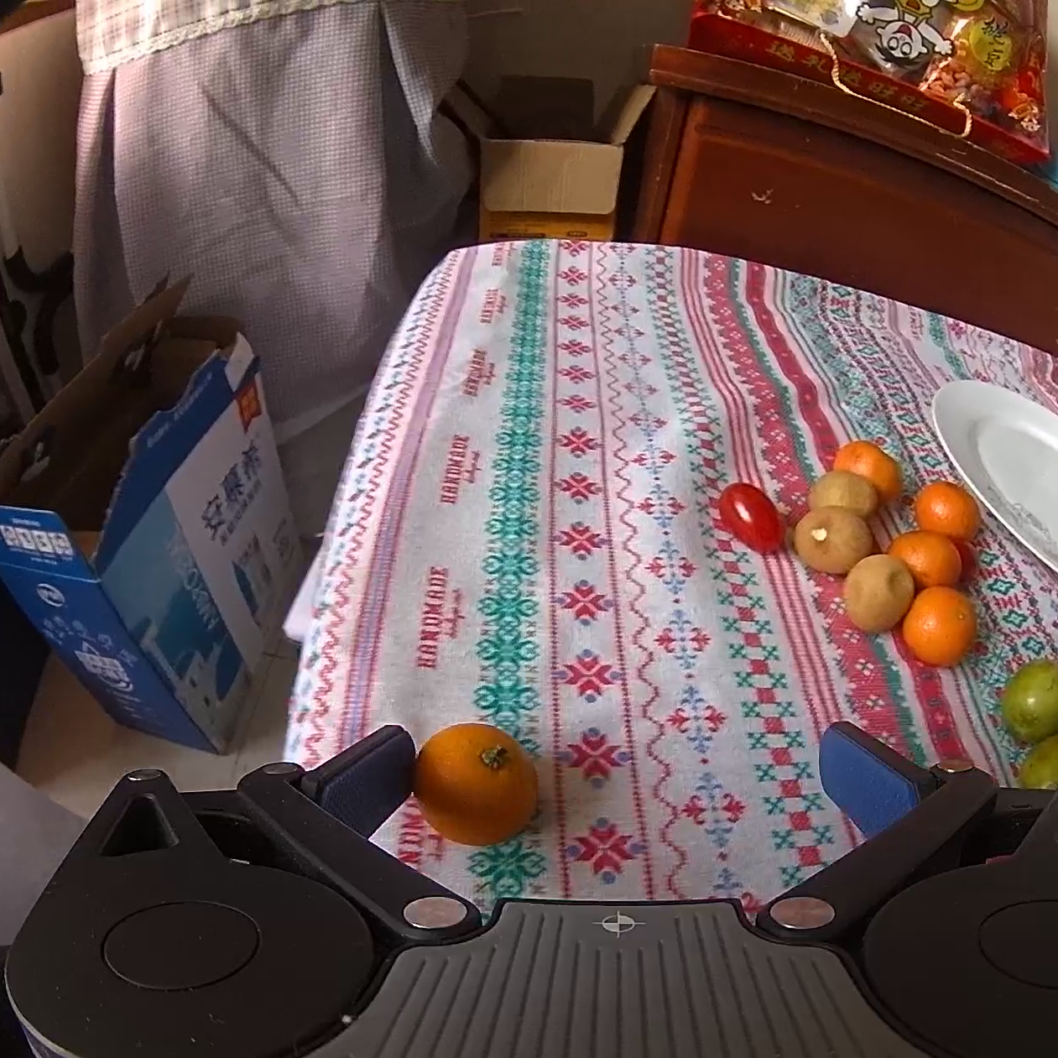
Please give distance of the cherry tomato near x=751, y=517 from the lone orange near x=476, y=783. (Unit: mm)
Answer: Straight line: 148 mm.
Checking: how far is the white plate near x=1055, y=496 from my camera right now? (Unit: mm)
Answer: About 318 mm from the camera.
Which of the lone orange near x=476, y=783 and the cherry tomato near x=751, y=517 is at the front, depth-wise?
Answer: The lone orange, by the look of it.
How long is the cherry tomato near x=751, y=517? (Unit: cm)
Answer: I make the cherry tomato near x=751, y=517 about 3.1 cm.
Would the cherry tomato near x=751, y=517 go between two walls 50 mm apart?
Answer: yes
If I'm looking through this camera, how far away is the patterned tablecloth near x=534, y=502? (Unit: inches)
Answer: I'd say 9.2 in.
